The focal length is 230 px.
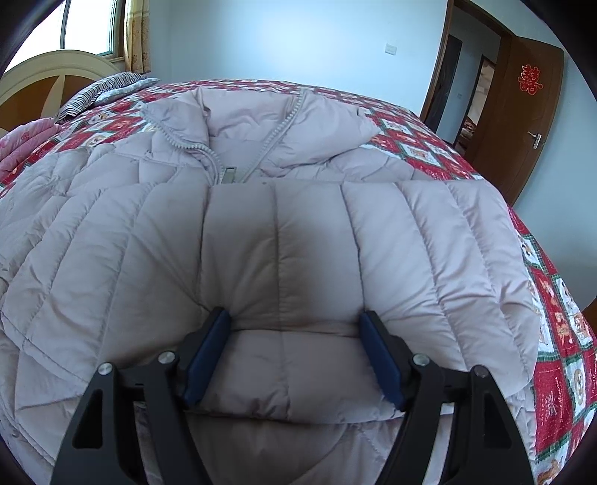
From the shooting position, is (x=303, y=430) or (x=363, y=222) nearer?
(x=303, y=430)

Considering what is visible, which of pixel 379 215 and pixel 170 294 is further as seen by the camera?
pixel 379 215

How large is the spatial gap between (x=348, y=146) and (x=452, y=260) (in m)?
0.16

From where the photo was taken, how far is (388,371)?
0.07 meters

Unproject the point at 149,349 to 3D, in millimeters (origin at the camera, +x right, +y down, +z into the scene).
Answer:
(-59, 39, 75)

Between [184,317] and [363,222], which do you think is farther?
[363,222]

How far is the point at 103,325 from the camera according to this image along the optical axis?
0.07 meters

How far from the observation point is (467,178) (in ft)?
1.10

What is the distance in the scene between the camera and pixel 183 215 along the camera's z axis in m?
0.12

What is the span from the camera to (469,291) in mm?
97

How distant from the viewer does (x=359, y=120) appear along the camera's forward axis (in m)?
0.20

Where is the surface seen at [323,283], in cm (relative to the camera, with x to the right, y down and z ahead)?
(1.5, 1.4, 10.5)

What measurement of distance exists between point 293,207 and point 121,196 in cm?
12.2

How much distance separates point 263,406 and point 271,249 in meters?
0.07

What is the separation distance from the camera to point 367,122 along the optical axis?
209mm

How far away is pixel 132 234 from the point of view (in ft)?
0.35

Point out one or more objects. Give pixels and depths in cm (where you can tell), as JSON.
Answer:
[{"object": "pale pink quilted jacket", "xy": [112, 261], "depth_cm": 9.1}, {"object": "brown door", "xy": [522, 112]}]

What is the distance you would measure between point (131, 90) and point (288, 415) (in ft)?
5.07
